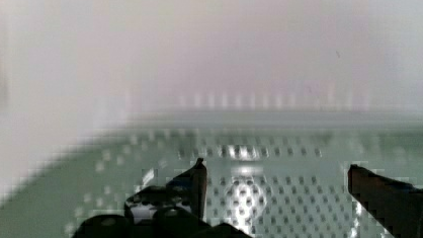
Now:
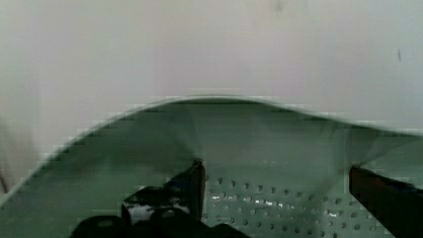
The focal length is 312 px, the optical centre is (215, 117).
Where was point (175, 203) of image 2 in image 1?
on the gripper
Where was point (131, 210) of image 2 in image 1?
on the gripper
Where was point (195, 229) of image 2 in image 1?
on the gripper
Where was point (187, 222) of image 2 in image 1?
on the gripper
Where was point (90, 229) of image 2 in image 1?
on the gripper
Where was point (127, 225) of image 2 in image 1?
on the gripper
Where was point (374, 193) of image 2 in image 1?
on the gripper
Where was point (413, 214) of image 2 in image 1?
on the gripper
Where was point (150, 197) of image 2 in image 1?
on the gripper
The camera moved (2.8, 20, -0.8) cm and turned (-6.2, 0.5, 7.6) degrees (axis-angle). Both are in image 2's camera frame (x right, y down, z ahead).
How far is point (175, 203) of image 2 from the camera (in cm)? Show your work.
Match in image 1: it moves with the camera, so can't triangulate
Estimated depth: about 11.2 cm
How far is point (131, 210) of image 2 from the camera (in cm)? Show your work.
Match in image 1: it moves with the camera, so can't triangulate
Estimated depth: about 10.5 cm
